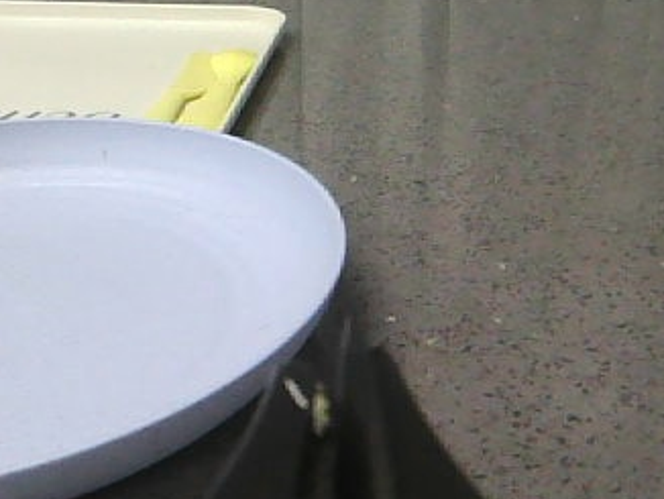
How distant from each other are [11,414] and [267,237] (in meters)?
0.11

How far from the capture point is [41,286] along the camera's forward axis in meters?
0.34

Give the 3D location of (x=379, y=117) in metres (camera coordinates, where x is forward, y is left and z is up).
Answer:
(0.495, -0.024, 0.066)

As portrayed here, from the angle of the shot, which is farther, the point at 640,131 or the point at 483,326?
the point at 640,131

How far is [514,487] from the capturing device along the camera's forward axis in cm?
25.3

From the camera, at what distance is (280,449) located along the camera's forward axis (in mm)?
92

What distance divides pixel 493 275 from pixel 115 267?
131 mm

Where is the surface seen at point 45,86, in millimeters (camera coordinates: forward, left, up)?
(543, 157, 89)

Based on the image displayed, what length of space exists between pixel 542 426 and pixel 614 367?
0.123ft

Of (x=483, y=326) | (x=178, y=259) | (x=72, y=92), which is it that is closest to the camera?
(x=483, y=326)

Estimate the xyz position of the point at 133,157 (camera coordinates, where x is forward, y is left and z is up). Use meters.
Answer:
(0.397, 0.079, 0.036)

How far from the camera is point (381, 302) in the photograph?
0.33 metres

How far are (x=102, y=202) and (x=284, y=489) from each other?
319 millimetres

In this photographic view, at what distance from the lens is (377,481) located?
87 millimetres

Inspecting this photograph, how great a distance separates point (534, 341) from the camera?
31.2 cm

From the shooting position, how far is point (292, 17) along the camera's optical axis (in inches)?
26.57

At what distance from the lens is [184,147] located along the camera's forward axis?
1.276ft

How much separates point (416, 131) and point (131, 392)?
235 mm

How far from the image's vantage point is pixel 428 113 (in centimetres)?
50.0

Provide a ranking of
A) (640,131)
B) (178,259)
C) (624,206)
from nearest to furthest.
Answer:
(178,259)
(624,206)
(640,131)

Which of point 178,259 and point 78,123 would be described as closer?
point 178,259

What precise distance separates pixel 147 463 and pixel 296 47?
406mm

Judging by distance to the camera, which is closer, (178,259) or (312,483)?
(312,483)
